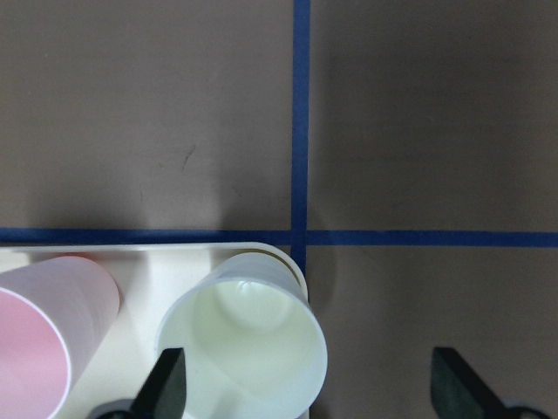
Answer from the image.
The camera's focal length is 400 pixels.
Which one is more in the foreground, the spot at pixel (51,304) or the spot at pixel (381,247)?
the spot at pixel (51,304)

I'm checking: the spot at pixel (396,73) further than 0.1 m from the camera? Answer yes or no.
yes

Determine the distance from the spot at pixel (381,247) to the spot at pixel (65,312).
roughly 0.172 m

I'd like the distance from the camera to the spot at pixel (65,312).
roughly 0.184 m

